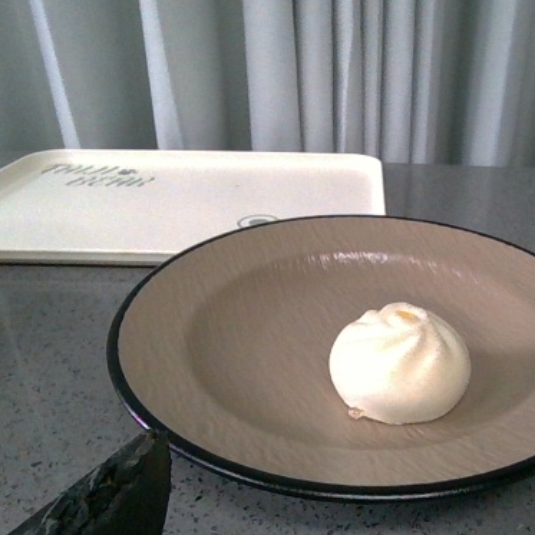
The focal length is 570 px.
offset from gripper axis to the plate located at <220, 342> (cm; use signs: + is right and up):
-6.9, -8.0
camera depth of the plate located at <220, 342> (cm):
27.9
